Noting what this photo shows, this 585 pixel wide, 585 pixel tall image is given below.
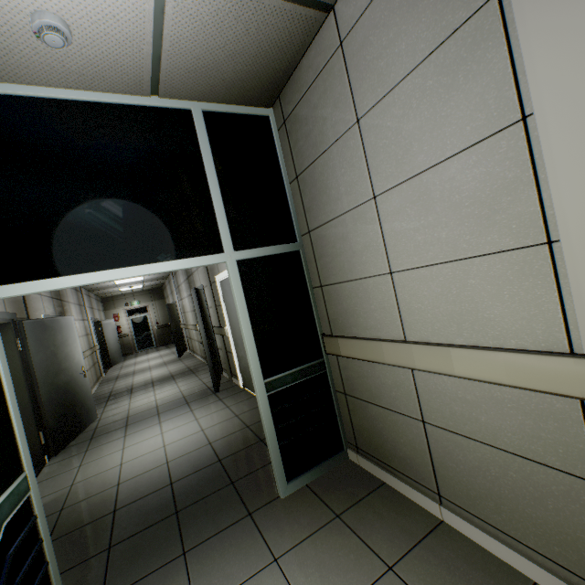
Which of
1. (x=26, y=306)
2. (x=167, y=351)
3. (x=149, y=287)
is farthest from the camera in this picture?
(x=149, y=287)

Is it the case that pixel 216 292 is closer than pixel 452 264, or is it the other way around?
pixel 452 264

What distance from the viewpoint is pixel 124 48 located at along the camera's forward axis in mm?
1760

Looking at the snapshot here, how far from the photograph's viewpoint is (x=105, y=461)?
3795 mm

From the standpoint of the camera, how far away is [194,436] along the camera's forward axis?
12.9 ft

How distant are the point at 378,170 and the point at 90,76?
6.41ft

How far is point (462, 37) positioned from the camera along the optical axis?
4.09 feet

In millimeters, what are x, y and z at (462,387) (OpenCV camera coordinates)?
(921, 511, 1581)

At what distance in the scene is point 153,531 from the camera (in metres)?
2.35

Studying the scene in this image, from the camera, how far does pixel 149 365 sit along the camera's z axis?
1086 centimetres

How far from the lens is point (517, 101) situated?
1129mm

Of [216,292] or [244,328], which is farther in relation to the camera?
[216,292]

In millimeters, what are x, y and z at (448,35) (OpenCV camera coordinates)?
(688, -1136, 1291)

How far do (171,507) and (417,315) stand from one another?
105 inches

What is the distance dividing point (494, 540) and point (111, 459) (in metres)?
4.20

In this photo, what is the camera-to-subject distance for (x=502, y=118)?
1183 mm

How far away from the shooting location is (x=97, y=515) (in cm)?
271

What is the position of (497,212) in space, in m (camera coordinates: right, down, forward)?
(0.89, -0.35, 1.27)

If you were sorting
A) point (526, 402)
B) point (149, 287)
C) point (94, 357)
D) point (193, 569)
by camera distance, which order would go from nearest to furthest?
point (526, 402)
point (193, 569)
point (94, 357)
point (149, 287)

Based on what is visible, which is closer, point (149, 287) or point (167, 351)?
point (167, 351)

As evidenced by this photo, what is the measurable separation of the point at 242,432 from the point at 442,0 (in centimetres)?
412

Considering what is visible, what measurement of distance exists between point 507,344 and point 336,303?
1.26 m

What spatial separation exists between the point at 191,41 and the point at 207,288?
4.95m
